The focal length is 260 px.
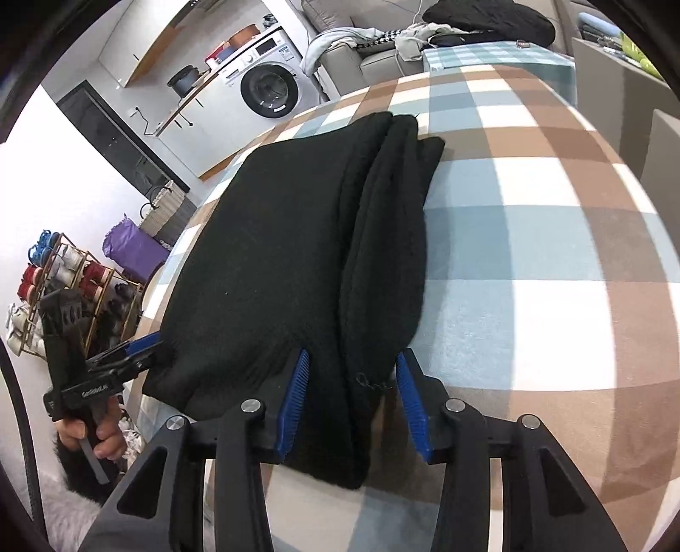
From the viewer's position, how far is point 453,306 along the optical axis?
5.36 inches

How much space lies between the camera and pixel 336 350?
0.423 ft

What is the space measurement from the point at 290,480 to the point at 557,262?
0.672 ft

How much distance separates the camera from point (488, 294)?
0.129m

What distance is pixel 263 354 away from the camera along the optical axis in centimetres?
14.9

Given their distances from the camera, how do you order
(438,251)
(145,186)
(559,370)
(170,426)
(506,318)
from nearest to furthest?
(170,426)
(559,370)
(506,318)
(438,251)
(145,186)

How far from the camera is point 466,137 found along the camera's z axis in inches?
8.03

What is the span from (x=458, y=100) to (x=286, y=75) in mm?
2048

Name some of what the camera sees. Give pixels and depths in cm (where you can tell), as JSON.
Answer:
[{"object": "garment", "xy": [298, 263]}, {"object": "washing machine", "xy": [268, 87], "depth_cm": 172.1}]

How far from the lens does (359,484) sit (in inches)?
4.15

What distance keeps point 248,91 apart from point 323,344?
2576 mm

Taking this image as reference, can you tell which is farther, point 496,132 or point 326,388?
point 496,132

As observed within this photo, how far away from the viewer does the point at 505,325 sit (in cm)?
11.6

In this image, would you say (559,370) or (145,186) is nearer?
(559,370)

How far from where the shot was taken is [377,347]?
0.128 m

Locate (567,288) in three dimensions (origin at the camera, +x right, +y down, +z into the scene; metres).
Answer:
(0.125, -0.001, 0.105)

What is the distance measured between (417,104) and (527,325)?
32.0 cm

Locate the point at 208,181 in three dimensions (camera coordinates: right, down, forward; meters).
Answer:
(-1.796, -1.404, 2.770)
